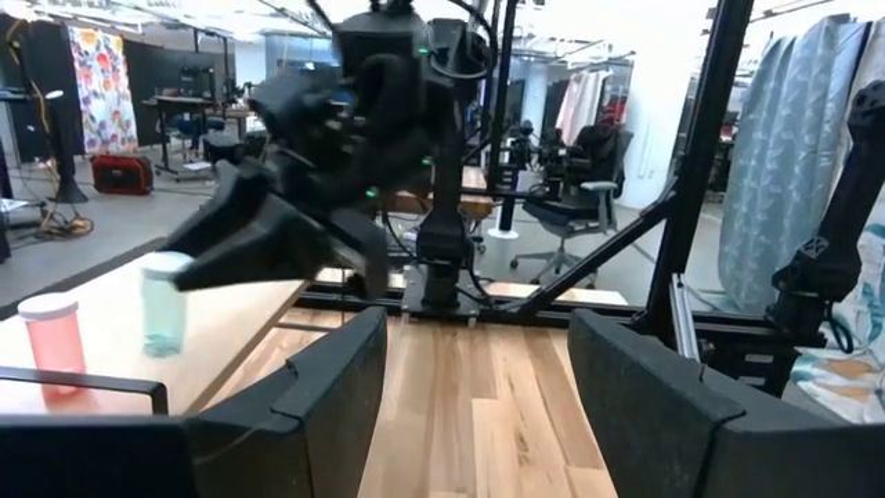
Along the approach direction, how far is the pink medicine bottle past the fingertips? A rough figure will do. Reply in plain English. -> The pink medicine bottle: 5 inches.
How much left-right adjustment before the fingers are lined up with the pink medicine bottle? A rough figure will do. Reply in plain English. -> For the pink medicine bottle: 9 inches to the left.
